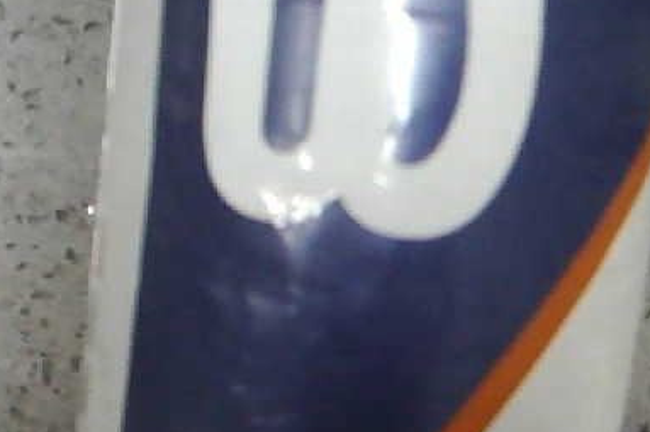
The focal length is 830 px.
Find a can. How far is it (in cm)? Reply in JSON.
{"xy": [387, 119], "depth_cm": 7.3}
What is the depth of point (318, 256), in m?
0.074
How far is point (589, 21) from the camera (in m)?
0.077
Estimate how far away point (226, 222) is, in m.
0.075
